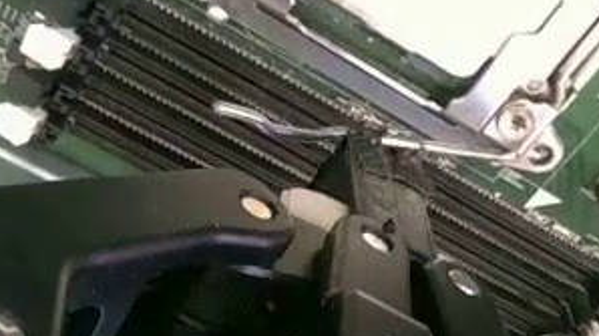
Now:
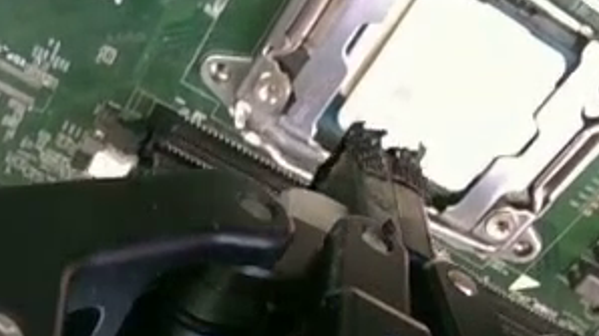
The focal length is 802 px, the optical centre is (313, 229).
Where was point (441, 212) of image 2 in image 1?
[445, 106]
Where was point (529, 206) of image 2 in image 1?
[550, 99]
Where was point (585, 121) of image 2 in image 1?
out of view
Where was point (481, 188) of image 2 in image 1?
[493, 74]
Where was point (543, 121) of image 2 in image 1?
out of view
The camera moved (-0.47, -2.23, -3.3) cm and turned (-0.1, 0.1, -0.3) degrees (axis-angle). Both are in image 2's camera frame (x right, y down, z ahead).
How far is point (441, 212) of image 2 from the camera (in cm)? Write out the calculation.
Match in image 1: (445, 106)
Lens distortion: small
Corrected for the turn = (445, 106) rotated by (0.1, -0.1, 0.3) degrees = (444, 105)
Disparity in y = 105 - 212 = -107 px
Pixels from centre = 105 - 229 = -124 px
Depth = (focal length * move down - pixels from centre * move ahead) / disparity = (802 * (-2.23) - (-124) * (-3.3)) / (-107) = (-1788.46 - 409.2) / (-107) = -2197.66 / (-107) = 20.5 cm
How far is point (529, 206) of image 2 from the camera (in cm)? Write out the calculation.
Match in image 1: (550, 99)
Lens distortion: small
Corrected for the turn = (550, 99) rotated by (0.1, -0.1, 0.3) degrees = (549, 99)
Disparity in y = 99 - 206 = -107 px
Pixels from centre = 99 - 229 = -130 px
Depth = (focal length * move down - pixels from centre * move ahead) / disparity = (802 * (-2.23) - (-130) * (-3.3)) / (-107) = (-1788.46 - 429) / (-107) = -2217.46 / (-107) = 20.7 cm
